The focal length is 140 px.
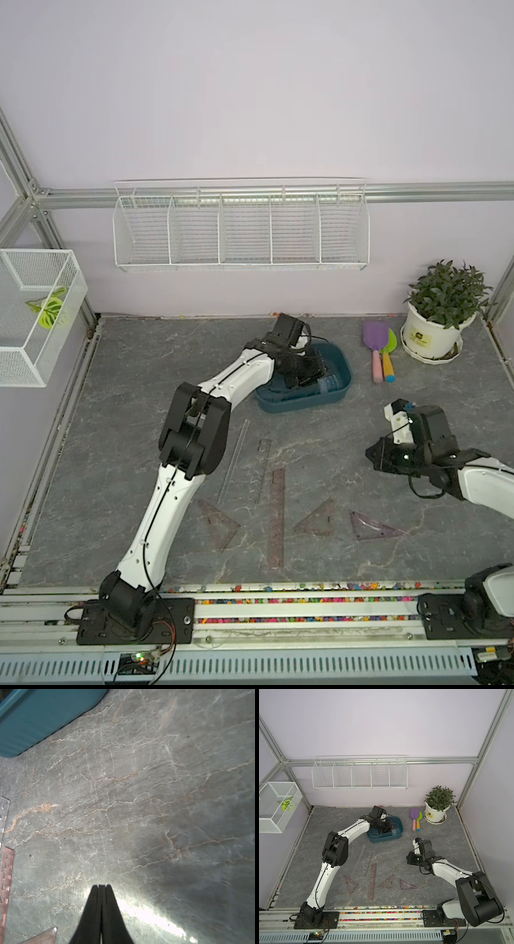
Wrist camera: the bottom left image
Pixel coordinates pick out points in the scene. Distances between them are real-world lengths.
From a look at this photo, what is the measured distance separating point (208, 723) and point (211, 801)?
0.055 metres

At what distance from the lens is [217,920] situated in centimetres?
11.1

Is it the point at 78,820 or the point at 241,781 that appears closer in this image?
the point at 241,781

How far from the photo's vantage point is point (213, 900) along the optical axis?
0.112m

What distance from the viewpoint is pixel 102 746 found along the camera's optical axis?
5.84 inches

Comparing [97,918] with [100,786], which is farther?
[100,786]

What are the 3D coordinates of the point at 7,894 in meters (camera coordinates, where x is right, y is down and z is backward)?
(-0.184, 0.113, -0.191)

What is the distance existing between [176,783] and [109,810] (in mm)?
63

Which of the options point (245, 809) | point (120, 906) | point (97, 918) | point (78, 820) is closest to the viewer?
point (97, 918)

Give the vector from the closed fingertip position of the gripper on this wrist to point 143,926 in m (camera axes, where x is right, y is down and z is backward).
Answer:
(0.030, 0.036, -0.031)

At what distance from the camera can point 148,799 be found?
0.131 m

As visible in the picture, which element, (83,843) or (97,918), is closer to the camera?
(97,918)

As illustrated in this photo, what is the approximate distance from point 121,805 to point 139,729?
67 millimetres

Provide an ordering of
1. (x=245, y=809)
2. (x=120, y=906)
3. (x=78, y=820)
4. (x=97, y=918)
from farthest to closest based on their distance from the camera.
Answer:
1. (x=78, y=820)
2. (x=120, y=906)
3. (x=245, y=809)
4. (x=97, y=918)

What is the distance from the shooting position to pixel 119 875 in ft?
0.442

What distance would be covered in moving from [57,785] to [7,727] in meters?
0.082

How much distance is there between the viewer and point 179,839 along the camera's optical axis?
121 mm

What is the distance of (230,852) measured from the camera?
0.111m

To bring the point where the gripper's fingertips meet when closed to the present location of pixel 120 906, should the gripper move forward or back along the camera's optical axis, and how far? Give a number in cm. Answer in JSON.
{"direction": "forward", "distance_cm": 3.8}

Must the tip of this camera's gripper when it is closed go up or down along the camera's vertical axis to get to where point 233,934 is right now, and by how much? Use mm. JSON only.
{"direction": "down", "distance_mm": 22}

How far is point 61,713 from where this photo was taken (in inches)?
5.77

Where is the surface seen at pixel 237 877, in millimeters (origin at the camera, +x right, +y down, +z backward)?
(69, 37, -109)

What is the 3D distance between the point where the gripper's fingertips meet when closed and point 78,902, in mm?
73

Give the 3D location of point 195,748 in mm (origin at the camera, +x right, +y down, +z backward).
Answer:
(50, -49, -121)

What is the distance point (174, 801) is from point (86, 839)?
0.090 m

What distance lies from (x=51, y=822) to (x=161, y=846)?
132 mm

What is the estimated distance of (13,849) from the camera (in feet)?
0.634
